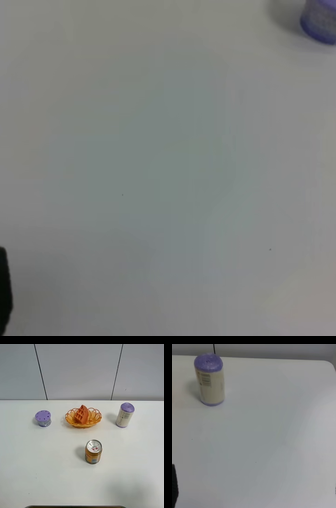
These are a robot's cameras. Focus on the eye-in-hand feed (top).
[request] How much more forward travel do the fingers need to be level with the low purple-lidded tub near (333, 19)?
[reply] 333 millimetres.
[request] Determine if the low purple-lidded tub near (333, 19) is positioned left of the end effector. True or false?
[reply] False.
